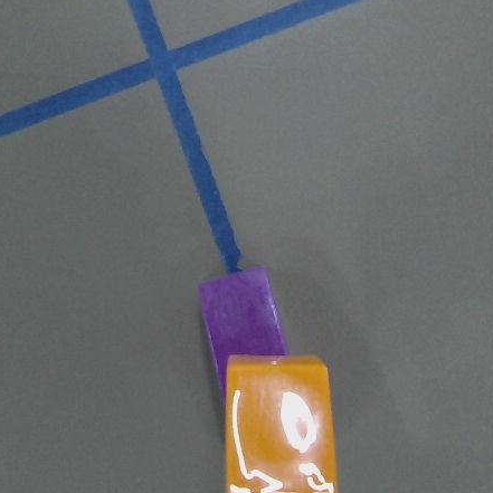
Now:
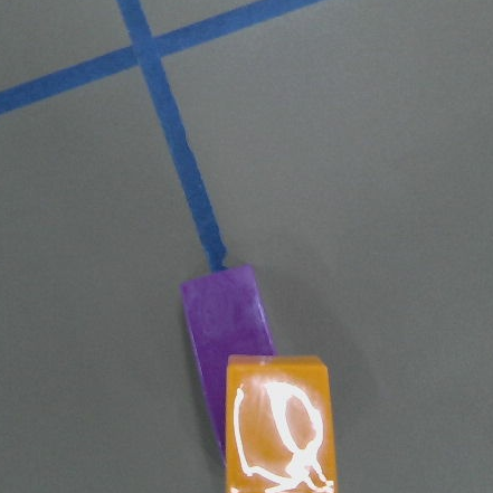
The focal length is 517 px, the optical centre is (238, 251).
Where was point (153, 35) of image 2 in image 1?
[169, 48]
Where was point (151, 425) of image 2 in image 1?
[172, 417]
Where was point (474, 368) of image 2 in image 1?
[478, 363]
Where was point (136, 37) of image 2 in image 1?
[153, 51]
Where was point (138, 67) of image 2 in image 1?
[154, 80]
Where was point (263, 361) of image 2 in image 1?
[273, 361]
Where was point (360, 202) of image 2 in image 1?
[368, 206]
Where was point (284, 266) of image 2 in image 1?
[296, 268]
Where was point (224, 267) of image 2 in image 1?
[239, 269]
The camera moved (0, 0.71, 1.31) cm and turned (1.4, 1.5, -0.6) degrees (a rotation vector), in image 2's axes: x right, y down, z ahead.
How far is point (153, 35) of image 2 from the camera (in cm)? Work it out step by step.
Same point in image 1: (169, 48)
Lens distortion: small
Corrected for the turn = (169, 48) rotated by (-1.4, -1.5, 0.6) degrees = (158, 61)
Disparity in y = 61 - 35 = 26 px
Pixels from centre = 61 - 251 = -190 px
Depth = (focal length * move down - pixels from centre * move ahead) / disparity = (517 * 0.71 - (-190) * 1.31) / 26 = (367.07 - (-248.9)) / 26 = 615.97 / 26 = 23.7 cm
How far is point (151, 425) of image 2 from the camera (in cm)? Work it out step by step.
Same point in image 1: (172, 417)
Lens distortion: small
Corrected for the turn = (172, 417) rotated by (-1.4, -1.5, 0.6) degrees = (156, 431)
Disparity in y = 431 - 425 = 6 px, too small to triangulate
Depth: about 23.0 cm
